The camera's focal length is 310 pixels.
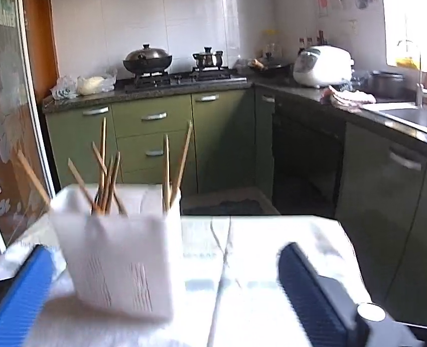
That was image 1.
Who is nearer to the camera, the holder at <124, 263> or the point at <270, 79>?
the holder at <124, 263>

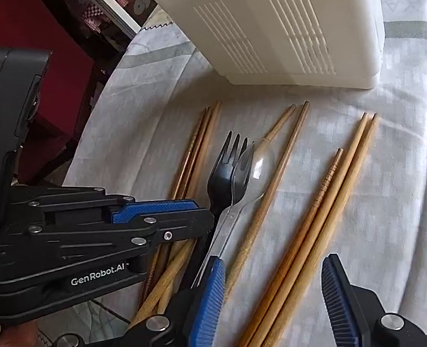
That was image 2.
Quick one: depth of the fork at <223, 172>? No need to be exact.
around 0.2m

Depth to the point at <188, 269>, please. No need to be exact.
around 0.2m

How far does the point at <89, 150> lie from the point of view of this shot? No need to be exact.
around 0.4m

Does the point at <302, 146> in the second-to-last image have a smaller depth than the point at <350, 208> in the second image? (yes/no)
no

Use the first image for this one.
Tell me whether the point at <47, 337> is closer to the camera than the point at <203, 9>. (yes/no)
yes

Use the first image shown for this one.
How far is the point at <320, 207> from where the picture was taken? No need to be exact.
around 1.3m

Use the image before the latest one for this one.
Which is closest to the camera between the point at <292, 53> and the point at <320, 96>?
the point at <320, 96>

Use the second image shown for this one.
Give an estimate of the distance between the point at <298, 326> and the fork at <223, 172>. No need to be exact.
around 0.1m

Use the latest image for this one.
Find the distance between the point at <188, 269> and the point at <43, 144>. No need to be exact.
around 1.1m

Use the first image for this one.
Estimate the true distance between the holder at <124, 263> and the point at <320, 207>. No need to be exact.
around 1.2m

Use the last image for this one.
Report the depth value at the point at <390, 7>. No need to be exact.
around 0.2m

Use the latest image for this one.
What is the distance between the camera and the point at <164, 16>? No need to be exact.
around 0.4m

